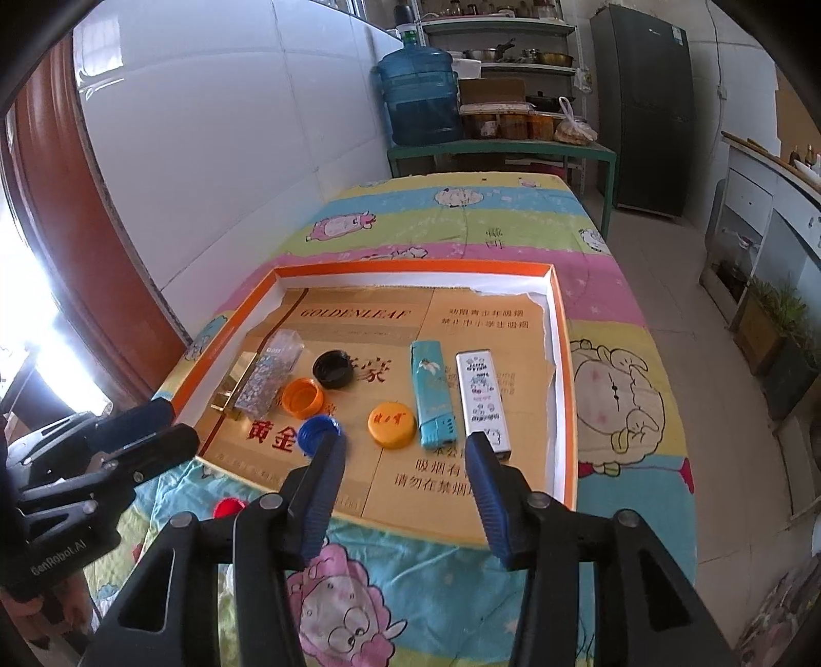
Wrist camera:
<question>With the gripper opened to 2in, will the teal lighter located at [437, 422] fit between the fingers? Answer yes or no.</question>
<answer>Yes.</answer>
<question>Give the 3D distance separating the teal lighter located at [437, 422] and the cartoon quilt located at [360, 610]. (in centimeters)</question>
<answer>Roughly 12cm.</answer>
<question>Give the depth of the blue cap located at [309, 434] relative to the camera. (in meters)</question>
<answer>Roughly 0.20m.</answer>
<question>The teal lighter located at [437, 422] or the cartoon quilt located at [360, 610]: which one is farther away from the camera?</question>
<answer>The teal lighter.</answer>
